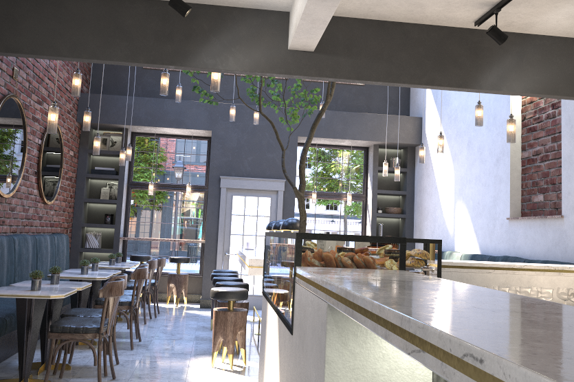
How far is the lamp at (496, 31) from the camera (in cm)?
440.3
